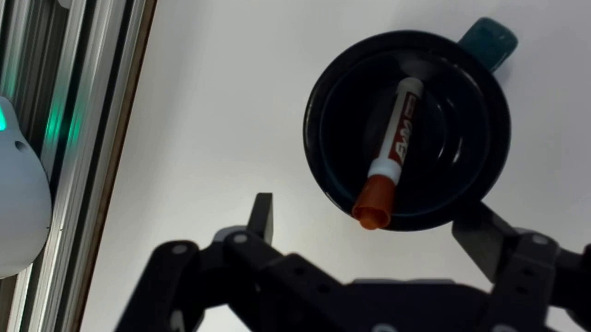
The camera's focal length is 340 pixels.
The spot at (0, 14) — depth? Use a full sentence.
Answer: The estimated depth of the spot at (0, 14) from the camera is 287 millimeters.
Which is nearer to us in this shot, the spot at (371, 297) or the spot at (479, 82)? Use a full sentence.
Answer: Of the spot at (371, 297) and the spot at (479, 82), the camera is closer to the spot at (371, 297).
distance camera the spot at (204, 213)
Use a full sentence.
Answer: Judging by eye, the spot at (204, 213) is 307 millimeters from the camera.
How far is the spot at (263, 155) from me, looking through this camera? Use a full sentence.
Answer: The estimated depth of the spot at (263, 155) from the camera is 291 millimeters.
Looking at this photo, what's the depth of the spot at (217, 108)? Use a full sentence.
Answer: The distance between the lens and the spot at (217, 108) is 296 millimeters.
